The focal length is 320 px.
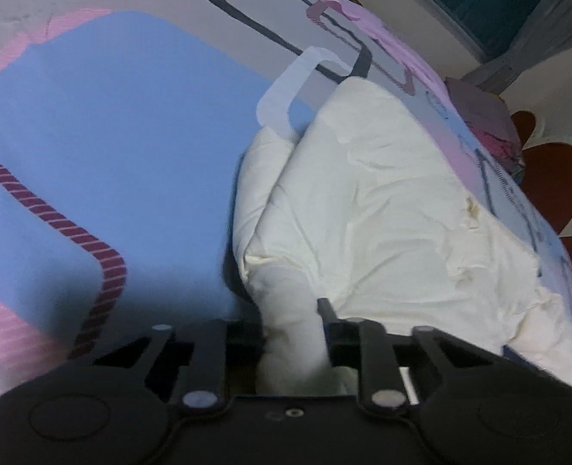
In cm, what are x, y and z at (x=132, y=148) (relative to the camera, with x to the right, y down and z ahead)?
(-8.7, -4.8, 16.3)

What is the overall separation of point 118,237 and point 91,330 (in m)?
0.046

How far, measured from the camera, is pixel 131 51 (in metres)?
0.194

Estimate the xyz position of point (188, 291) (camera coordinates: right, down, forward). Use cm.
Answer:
(-4.7, 2.8, 14.7)

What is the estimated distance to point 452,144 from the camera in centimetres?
51.4

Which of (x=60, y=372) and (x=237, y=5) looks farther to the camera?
(x=237, y=5)

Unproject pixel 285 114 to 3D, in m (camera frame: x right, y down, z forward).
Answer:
(-0.001, -0.100, 0.259)

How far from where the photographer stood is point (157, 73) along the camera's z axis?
199 mm

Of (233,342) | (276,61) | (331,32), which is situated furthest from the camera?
(331,32)

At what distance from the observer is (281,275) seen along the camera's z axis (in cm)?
14.4

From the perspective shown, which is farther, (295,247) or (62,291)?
(295,247)

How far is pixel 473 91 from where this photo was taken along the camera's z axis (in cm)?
149.2

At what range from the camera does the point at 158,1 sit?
243mm

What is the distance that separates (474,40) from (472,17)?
0.527ft

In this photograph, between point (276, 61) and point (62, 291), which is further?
point (276, 61)

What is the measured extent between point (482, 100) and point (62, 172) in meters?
1.935

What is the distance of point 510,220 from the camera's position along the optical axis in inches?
21.04

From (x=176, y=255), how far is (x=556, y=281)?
89.6 centimetres

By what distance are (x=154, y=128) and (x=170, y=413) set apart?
0.550ft

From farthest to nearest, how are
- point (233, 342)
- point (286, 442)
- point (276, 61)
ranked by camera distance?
point (276, 61) > point (233, 342) > point (286, 442)

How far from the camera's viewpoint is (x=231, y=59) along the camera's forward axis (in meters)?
0.258

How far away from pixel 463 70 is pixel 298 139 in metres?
2.028

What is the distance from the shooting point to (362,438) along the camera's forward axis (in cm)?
4.9
